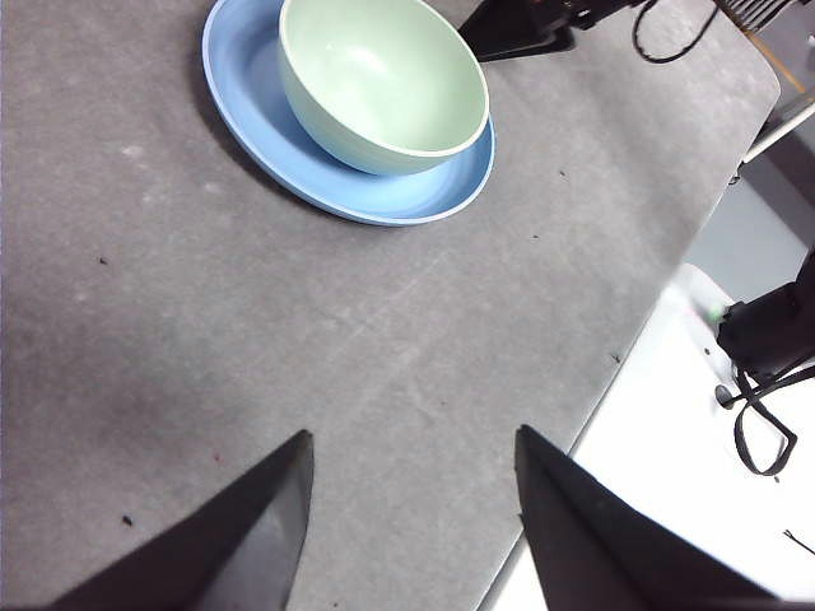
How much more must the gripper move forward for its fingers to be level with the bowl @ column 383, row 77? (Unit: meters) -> The bowl @ column 383, row 77 is 0.349 meters ahead.
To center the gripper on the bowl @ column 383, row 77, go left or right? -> It's left for the bowl @ column 383, row 77.
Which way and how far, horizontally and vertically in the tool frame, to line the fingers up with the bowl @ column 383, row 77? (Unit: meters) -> It's 0.025 meters to the left and 0.080 meters up.
